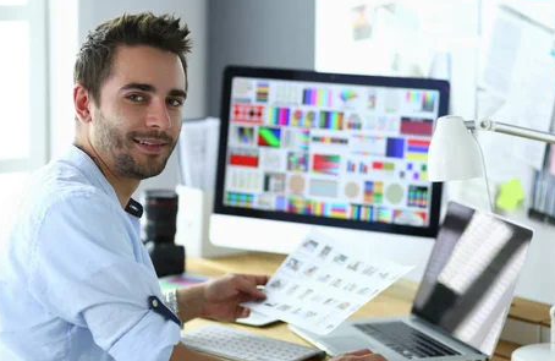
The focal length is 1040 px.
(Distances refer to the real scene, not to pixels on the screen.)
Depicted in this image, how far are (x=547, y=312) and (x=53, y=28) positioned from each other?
1.59 metres

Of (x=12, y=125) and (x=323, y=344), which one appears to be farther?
(x=12, y=125)

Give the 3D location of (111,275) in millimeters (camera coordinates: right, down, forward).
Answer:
(-241, 139, 1518)

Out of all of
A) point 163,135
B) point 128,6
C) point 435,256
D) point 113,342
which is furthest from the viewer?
point 128,6

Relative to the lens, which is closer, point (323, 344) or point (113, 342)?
point (113, 342)

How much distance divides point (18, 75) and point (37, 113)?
12 cm

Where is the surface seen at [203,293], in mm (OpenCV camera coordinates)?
(-150, 228, 2114)

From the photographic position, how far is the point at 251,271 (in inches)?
99.7

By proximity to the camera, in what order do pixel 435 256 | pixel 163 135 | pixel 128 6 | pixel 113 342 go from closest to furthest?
pixel 113 342 < pixel 163 135 < pixel 435 256 < pixel 128 6

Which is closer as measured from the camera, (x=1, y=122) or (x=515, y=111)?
(x=515, y=111)

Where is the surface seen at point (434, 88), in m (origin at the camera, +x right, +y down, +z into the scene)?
(0.34, -0.20, 2.27)

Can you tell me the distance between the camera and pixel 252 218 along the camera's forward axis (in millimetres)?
2460

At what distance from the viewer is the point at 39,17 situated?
292cm

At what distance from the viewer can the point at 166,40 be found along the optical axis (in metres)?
1.76

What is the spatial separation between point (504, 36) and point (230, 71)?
638 millimetres

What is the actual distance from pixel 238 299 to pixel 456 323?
1.46 ft

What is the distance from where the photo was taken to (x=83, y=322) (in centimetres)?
157

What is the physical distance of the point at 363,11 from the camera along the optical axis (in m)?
2.65

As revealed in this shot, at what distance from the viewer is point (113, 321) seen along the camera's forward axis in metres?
1.51

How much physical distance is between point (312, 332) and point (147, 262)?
1.31ft

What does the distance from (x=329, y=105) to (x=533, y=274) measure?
1.94 ft

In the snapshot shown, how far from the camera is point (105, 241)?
5.06ft

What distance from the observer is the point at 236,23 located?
3.10 meters
